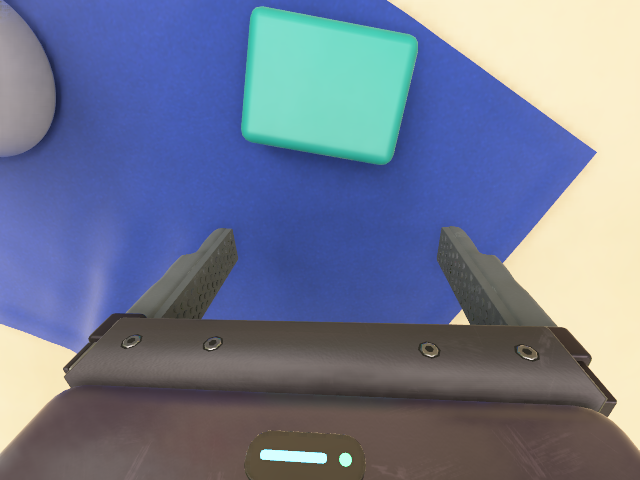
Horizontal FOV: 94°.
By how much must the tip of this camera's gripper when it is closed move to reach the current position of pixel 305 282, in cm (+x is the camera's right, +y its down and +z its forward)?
(-1.9, 3.0, 6.0)

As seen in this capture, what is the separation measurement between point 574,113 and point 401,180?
0.114 m

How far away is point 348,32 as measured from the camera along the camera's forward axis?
13.5 centimetres

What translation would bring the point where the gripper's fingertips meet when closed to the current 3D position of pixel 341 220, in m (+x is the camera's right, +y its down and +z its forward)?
(0.007, -0.016, 0.045)

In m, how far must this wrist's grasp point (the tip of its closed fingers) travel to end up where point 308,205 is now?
0.051

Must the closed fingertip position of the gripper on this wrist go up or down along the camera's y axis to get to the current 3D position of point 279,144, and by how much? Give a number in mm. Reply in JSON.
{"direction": "up", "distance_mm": 51}

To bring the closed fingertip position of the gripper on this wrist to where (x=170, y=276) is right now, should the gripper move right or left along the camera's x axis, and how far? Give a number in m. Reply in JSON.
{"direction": "left", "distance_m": 0.069}

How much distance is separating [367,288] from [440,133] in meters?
0.117

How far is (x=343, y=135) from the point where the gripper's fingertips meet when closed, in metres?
0.056

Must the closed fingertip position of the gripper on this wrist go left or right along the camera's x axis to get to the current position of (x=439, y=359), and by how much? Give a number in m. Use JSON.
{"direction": "right", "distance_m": 0.018}

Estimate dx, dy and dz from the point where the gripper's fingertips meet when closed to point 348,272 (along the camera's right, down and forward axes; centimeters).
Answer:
(1.3, 2.2, 5.7)

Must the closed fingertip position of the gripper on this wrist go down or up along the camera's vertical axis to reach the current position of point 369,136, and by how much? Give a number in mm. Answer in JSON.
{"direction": "up", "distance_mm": 53}

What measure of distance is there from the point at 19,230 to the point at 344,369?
271mm

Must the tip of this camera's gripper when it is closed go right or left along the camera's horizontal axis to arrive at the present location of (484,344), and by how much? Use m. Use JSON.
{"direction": "right", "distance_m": 0.030}

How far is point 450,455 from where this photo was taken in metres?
0.047

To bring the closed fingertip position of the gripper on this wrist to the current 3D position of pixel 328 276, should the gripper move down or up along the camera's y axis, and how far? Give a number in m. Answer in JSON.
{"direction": "down", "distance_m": 0.025}

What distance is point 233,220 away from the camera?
0.689ft

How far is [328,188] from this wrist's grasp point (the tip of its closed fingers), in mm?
53

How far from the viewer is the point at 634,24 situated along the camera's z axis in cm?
17.3

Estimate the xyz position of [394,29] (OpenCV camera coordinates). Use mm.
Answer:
(43, -121, 172)
